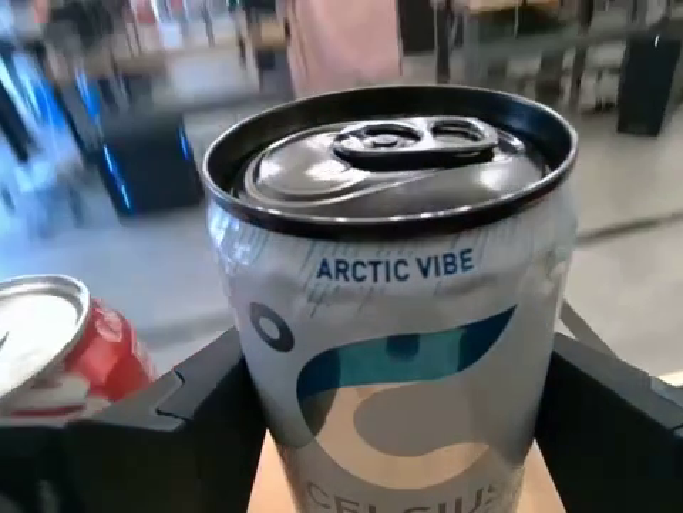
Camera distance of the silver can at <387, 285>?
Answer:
Approximately 2.3 in.
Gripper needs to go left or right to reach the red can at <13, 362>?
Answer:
Left.
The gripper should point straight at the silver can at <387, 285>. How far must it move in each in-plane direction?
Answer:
Left 0.3 in, up 1.2 in.
